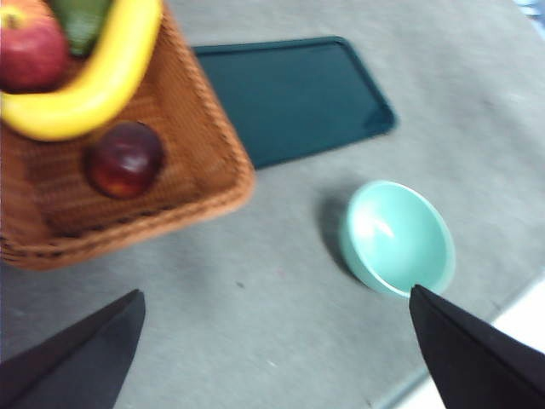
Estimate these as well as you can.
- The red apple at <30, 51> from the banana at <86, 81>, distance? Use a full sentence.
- The red apple at <30, 51> and the banana at <86, 81> sit about 0.044 m from each other.
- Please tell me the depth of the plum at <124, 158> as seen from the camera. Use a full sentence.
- The camera sees the plum at <124, 158> at a depth of 0.294 m.
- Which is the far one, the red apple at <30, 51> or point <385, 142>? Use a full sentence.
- From the camera's viewpoint, the farther of the red apple at <30, 51> and point <385, 142> is point <385, 142>.
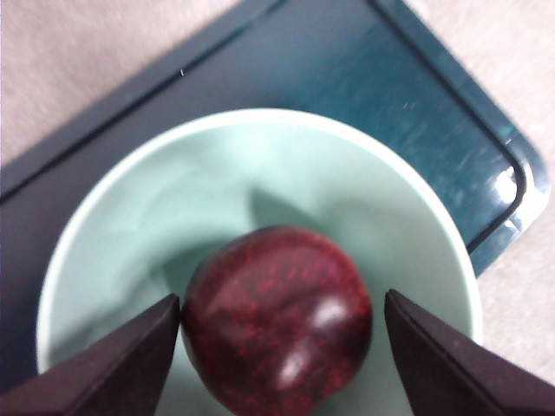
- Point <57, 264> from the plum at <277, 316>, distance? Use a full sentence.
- Point <57, 264> and the plum at <277, 316> sit about 0.062 m from each other.
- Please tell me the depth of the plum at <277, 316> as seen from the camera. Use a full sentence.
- The camera sees the plum at <277, 316> at a depth of 0.095 m.
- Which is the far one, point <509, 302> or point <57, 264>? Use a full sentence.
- From the camera's viewpoint, the farther of point <509, 302> and point <57, 264> is point <509, 302>.
